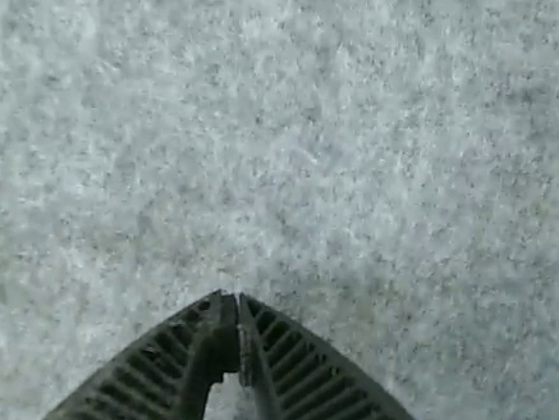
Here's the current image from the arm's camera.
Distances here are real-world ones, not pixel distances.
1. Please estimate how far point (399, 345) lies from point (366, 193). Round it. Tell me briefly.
Close to 4 centimeters.
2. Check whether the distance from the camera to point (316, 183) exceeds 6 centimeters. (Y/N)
Y
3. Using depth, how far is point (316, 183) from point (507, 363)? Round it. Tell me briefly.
Best guess: 7 centimeters.
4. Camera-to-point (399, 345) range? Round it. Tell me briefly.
Around 14 centimeters.
